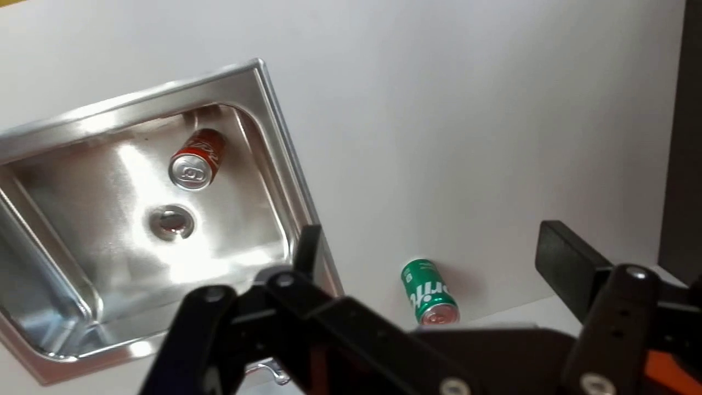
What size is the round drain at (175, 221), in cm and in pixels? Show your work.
Physical size ≈ 6.8 cm
Endpoints: (150, 226), (192, 219)
Apparent size = √((192 − 150)² + (226 − 219)²) = 43 px
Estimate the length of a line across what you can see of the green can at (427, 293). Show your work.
Physical size ≈ 5.4 cm
Endpoints: (410, 301), (446, 286)
Apparent size = √((446 − 410)² + (301 − 286)²) = 39 px
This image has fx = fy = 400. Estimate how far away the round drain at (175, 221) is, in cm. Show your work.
Depth = focal length × physical size ÷ apparent size = 400 × 6.8 ÷ 43 = 63.3 cm
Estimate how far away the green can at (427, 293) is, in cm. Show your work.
Depth = focal length × physical size ÷ apparent size = 400 × 5.4 ÷ 39 = 55.4 cm
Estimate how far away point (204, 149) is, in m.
0.521
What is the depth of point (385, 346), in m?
0.083
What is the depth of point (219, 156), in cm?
55.2
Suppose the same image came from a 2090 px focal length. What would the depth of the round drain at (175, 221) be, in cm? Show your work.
Depth = focal length × physical size ÷ apparent size = 2090 × 6.8 ÷ 43 = 330.5 cm
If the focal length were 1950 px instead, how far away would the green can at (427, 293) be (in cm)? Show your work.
Depth = focal length × physical size ÷ apparent size = 1950 × 5.4 ÷ 39 = 270.0 cm
